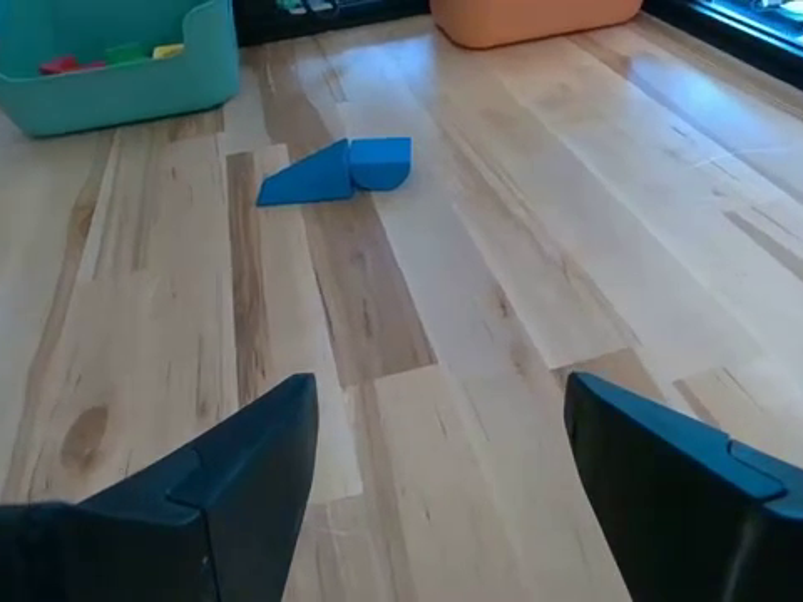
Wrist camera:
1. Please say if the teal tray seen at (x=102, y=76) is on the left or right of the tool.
left
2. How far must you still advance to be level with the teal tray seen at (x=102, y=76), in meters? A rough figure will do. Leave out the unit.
0.34
